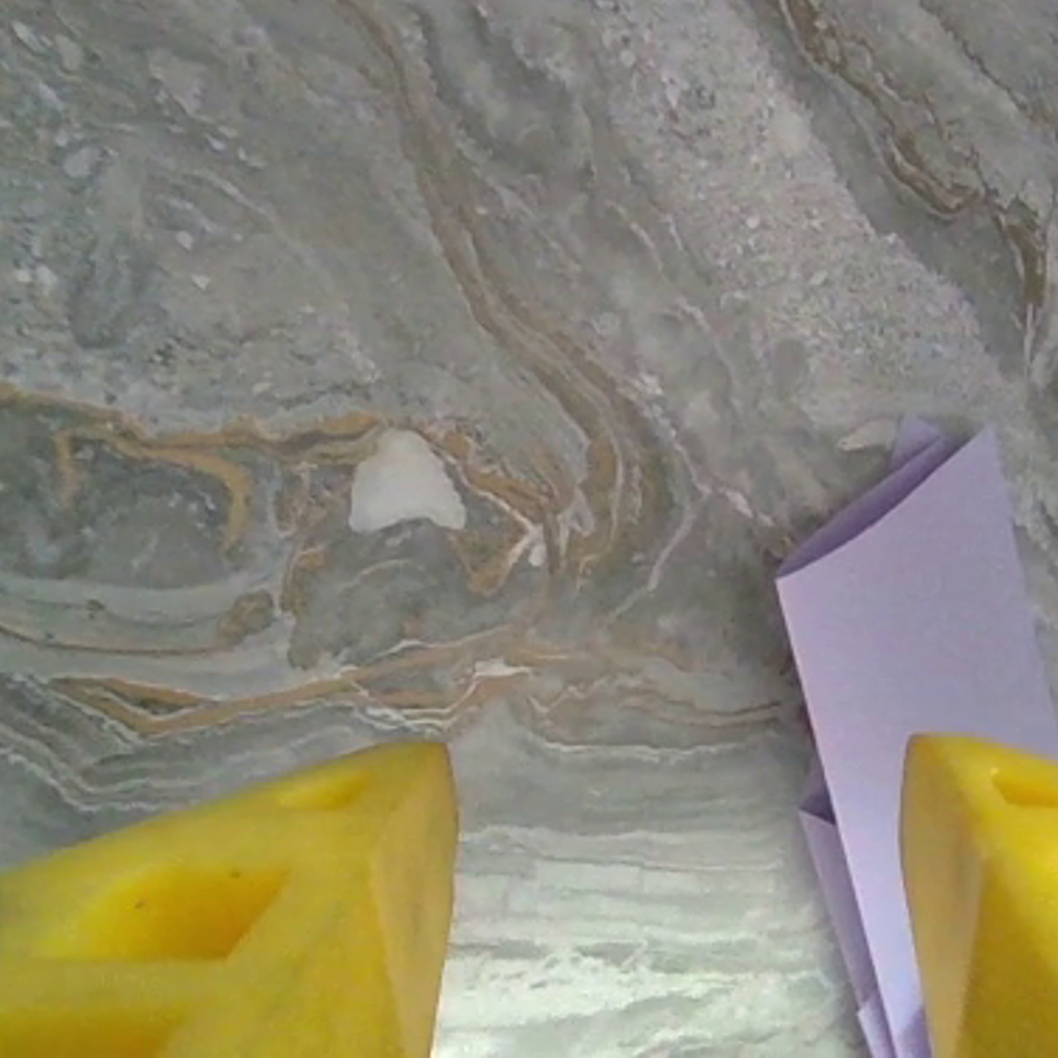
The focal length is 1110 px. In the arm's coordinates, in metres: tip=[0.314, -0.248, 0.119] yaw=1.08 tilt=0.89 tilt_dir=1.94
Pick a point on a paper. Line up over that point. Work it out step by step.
Paper: at (924, 620)
Where the gripper would land: (258, 700)
Error right in the image ~ 0.157 m
Error up in the image ~ 0.010 m
Image right, in the arm's axes = (cos(yaw), sin(yaw)) = (cos(1.08), sin(1.08)) = (0.471, 0.882)
Image up, in the arm's axes = (-sin(yaw), cos(yaw)) = (-0.882, 0.471)
Move = error right * image right + error up * image up = 0.157 * (0.471, 0.882) + 0.010 * (-0.882, 0.471) = (0.065, 0.143) m
Goal = tip + move = (0.314, -0.248) + (0.065, 0.143) = (0.379, -0.105) m
Length of the move = sqrt(0.065**2 + 0.143**2) = 0.157 m
Lined up already (within 0.02 m)? 0.157 >= 0.02, so no
